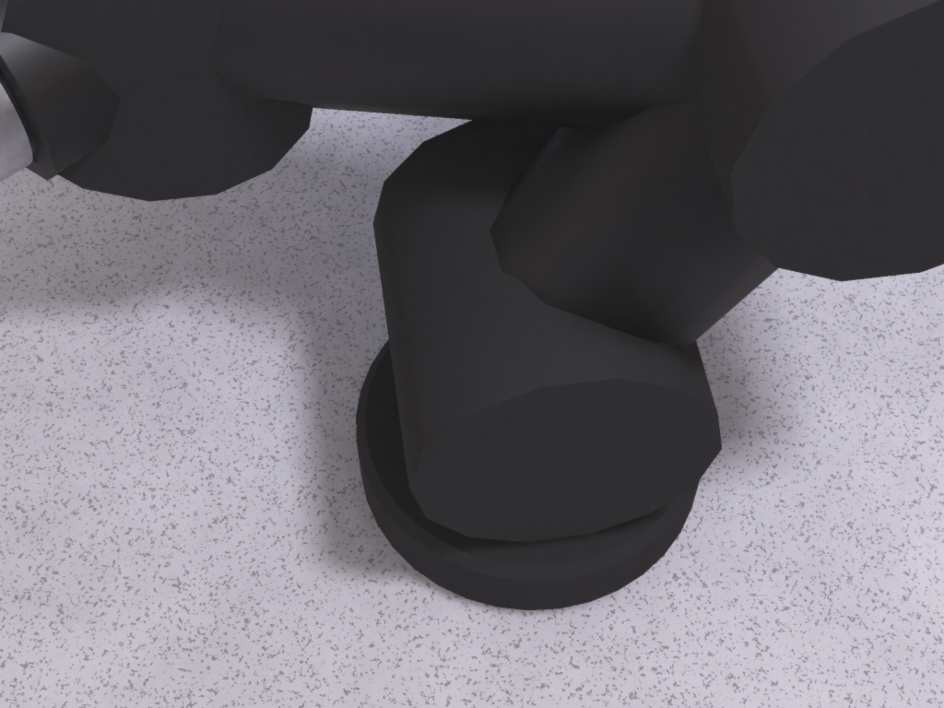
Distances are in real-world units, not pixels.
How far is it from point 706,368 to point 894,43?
0.941ft

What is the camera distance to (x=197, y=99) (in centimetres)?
44.5

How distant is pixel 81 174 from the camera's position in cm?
46.6

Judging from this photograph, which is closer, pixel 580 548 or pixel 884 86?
pixel 884 86

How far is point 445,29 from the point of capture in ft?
1.268

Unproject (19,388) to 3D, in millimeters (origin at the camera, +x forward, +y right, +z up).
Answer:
(577, -195, -15)

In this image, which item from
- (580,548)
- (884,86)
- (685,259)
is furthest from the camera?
(580,548)

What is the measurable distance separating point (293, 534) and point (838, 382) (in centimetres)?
24.1

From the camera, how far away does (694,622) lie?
1.692ft

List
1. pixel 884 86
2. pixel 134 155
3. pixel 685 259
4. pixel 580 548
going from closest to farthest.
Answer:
pixel 884 86
pixel 685 259
pixel 134 155
pixel 580 548

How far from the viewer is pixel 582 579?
0.497 metres

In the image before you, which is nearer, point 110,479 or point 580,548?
point 580,548

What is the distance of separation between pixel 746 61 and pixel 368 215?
0.325 meters

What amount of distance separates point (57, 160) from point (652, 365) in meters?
0.206

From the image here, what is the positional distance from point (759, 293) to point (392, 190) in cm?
20.3

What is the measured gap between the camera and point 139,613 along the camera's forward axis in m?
0.518

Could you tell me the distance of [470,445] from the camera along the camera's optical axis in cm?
42.7

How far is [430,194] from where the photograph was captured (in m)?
0.463

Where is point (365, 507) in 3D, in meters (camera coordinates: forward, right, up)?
(0.544, -0.043, -0.062)

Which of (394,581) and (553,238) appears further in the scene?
(394,581)

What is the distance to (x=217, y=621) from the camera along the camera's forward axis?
51.6 cm

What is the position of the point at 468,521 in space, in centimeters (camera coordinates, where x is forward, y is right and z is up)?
(47.0, -0.1, -5.9)

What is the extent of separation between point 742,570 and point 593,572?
0.071m
